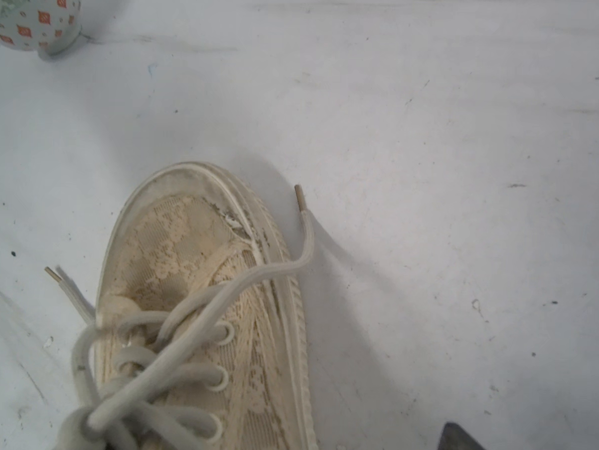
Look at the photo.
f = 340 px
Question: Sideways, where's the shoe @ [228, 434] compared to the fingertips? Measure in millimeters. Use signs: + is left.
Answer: 17

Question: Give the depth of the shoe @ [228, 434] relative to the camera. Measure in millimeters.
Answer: 97

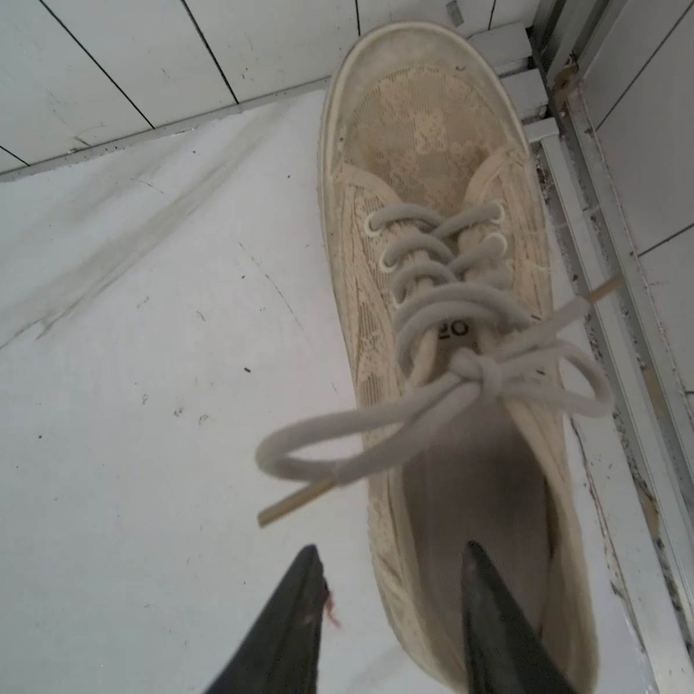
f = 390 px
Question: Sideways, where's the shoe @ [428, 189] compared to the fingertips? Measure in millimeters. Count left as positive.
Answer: -14

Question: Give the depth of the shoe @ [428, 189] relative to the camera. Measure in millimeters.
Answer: 152

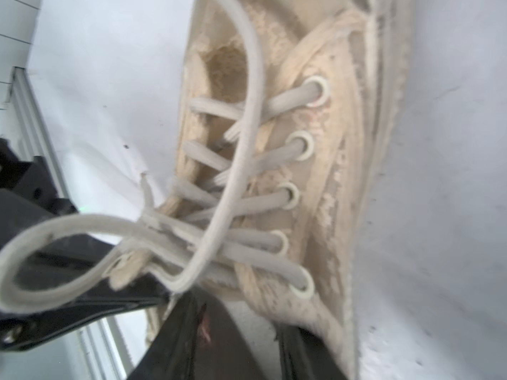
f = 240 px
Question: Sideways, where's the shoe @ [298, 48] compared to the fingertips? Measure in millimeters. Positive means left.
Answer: -20

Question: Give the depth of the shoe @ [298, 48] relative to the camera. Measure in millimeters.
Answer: 78

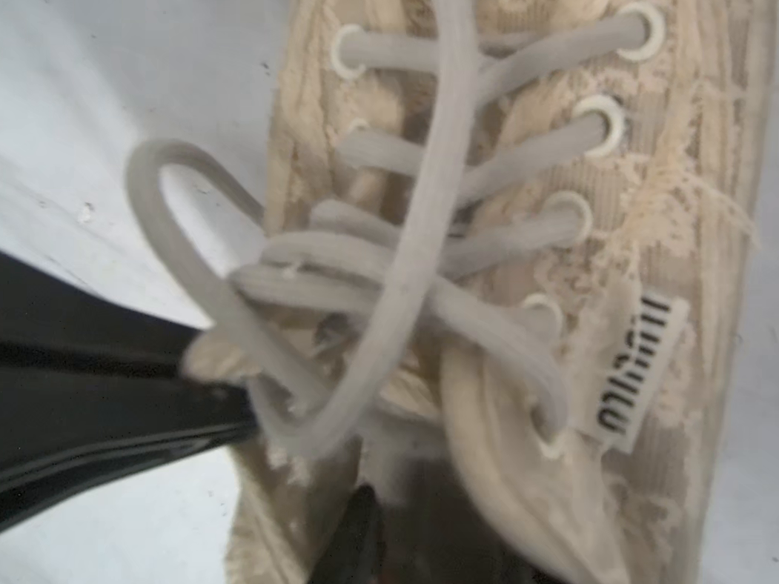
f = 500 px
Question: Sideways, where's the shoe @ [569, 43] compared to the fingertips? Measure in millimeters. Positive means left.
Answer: -22

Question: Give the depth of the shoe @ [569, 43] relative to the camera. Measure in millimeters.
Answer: 84

